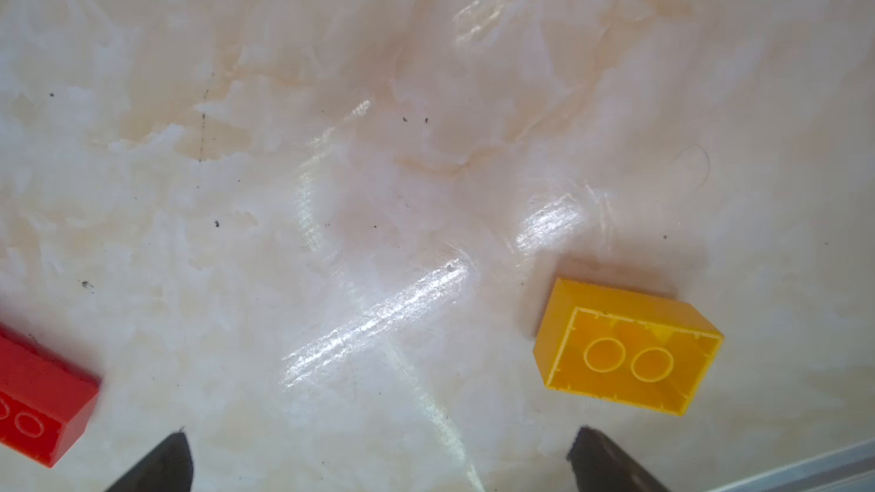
If x were measured rightward from the left edge, which of the red lego at pixel (x=13, y=392) and the image centre would have the higher x, the centre or the object?
The centre

From the camera's view, which of the two is not the leftmost: the yellow lego at pixel (x=622, y=345) or the red lego at pixel (x=13, y=392)?
The yellow lego

